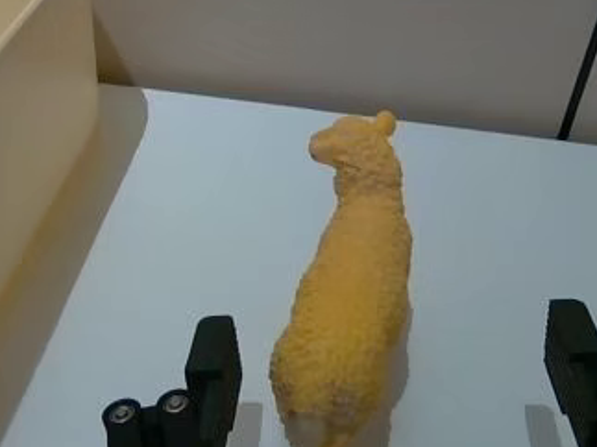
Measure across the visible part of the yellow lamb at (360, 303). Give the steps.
Actual span ≈ 2.8 cm
Edges: (294, 295), (409, 310)
Span in pixels = √((409 − 294)² + (310 − 295)²) = 116 px
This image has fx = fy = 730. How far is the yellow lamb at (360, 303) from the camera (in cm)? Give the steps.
Depth = focal length × actual span ÷ span in pixels = 730 × 2.8 ÷ 116 = 17.6 cm
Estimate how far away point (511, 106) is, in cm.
30.9
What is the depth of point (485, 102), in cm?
30.9
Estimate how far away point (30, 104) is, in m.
0.20
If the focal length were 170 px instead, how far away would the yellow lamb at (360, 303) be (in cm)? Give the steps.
Depth = focal length × actual span ÷ span in pixels = 170 × 2.8 ÷ 116 = 4.1 cm
